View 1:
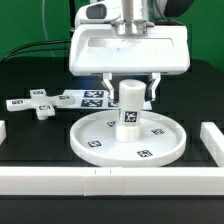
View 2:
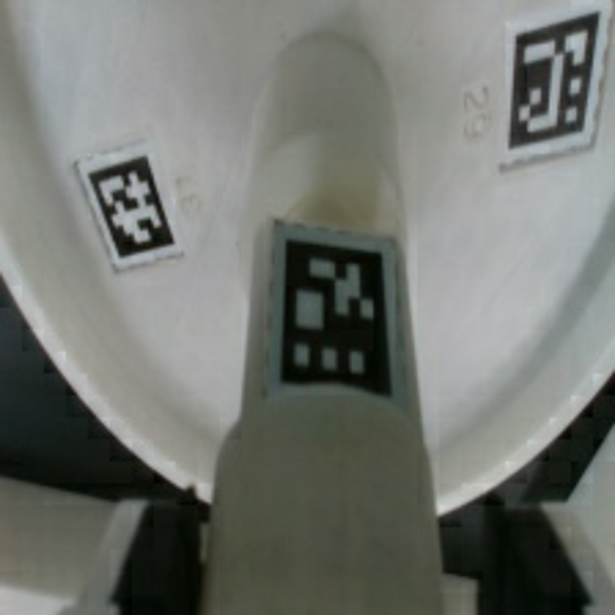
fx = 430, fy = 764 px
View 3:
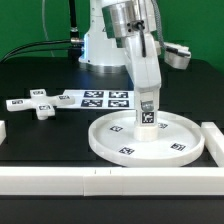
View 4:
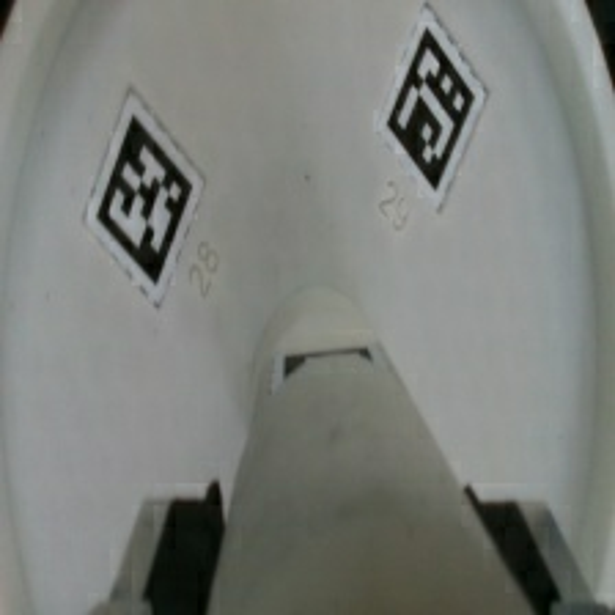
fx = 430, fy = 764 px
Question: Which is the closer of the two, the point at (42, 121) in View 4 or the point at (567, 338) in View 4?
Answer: the point at (42, 121) in View 4

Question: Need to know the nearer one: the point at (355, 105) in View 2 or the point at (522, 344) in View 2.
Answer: the point at (355, 105) in View 2

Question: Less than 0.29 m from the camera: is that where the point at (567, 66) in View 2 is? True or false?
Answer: true

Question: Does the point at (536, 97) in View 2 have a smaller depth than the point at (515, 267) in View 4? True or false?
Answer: true

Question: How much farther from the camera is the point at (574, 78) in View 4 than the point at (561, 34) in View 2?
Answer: 0.023 m

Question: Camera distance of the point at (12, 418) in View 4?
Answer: 0.132 m

